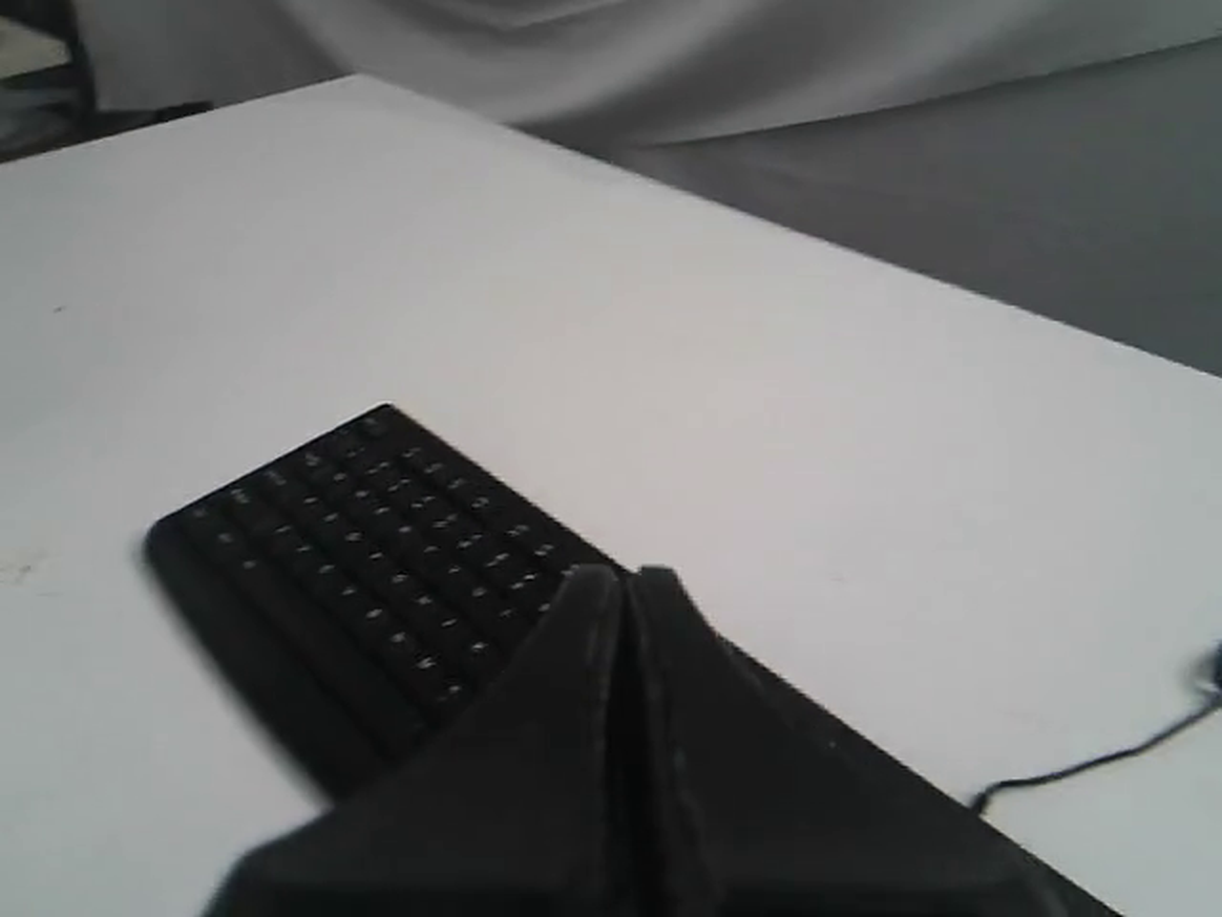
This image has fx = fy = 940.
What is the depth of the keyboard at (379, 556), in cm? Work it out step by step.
Actual size ~ 15.0 cm
Opposite edges: (233, 683), (482, 469)
Size in the image = sqrt((482 - 233)**2 + (683 - 469)**2) = 328 px
Depth = focal length * actual size / size in the image = 940 * 15.0 / 328 = 43.0 cm
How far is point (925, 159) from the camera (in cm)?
106.3
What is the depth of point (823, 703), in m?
0.39
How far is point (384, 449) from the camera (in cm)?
49.5
